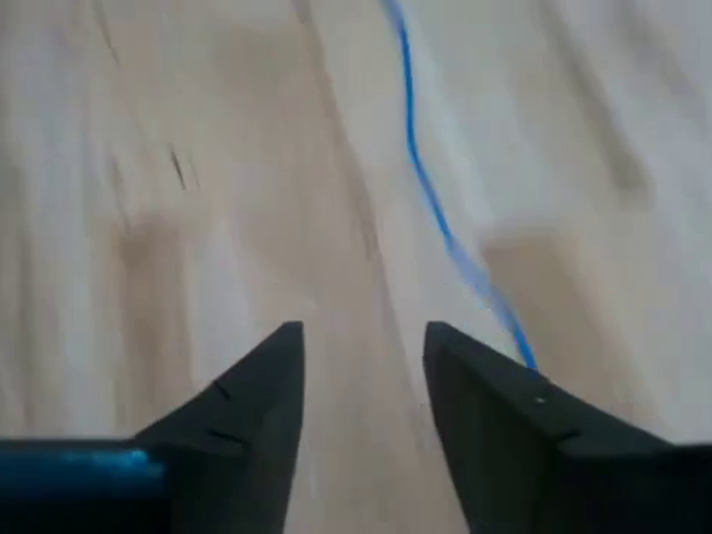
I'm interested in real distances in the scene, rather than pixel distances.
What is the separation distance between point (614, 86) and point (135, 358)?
0.229 m

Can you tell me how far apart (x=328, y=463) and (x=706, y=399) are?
5.54 inches

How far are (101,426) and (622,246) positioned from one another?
0.650 feet

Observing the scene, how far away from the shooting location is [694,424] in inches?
7.00

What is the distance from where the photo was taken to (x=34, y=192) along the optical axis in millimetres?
154

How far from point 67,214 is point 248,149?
66 millimetres

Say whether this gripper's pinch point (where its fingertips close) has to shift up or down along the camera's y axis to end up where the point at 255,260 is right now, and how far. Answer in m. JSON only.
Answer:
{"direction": "up", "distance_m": 0.021}

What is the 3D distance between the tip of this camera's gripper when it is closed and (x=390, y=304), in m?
0.059

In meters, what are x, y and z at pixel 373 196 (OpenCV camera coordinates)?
(0.006, -0.026, 0.180)

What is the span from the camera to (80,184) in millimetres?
158

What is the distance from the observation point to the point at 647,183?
20.9 centimetres

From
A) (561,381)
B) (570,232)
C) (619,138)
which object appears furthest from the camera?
(619,138)

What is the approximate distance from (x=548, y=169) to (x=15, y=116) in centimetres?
20.3

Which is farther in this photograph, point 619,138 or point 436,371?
point 619,138

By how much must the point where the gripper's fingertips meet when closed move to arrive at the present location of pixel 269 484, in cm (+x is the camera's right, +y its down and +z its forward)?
(-1.5, 1.2, -4.4)

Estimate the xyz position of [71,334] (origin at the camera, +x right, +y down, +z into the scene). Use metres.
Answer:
(-0.089, 0.021, 0.143)

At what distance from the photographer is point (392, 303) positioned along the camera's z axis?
16.8 cm

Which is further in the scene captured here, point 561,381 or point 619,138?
point 619,138

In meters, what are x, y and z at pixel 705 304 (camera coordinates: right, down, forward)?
(0.136, 0.015, 0.195)

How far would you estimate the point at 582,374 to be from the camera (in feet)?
0.574

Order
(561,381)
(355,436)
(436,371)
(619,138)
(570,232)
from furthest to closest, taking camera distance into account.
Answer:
(619,138) → (570,232) → (561,381) → (355,436) → (436,371)

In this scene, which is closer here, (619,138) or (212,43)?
(212,43)

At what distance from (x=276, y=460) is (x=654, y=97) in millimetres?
239

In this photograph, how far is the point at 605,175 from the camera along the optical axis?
0.206 meters

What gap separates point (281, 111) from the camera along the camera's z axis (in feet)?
0.600

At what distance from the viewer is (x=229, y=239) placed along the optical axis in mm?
163

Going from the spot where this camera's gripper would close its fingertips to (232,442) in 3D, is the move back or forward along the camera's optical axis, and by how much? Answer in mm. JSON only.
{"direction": "back", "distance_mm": 54}
